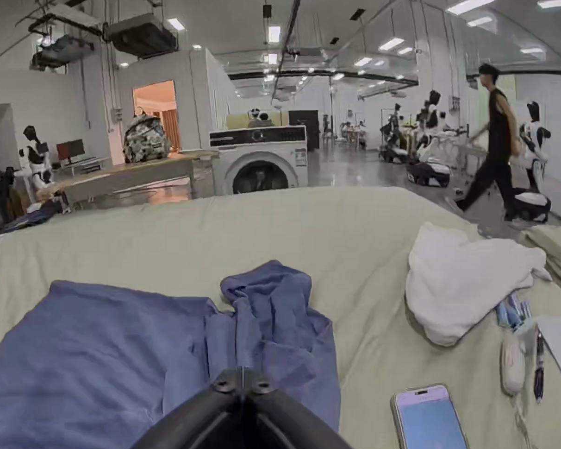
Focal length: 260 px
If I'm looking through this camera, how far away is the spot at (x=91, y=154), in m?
5.090 meters
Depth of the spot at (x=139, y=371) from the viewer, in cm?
26.5 centimeters
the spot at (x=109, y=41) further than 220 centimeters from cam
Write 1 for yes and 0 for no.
1
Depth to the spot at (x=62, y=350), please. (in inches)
10.8 inches
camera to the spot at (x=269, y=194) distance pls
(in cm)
105.3 centimeters
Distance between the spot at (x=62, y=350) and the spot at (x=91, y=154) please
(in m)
6.623 meters
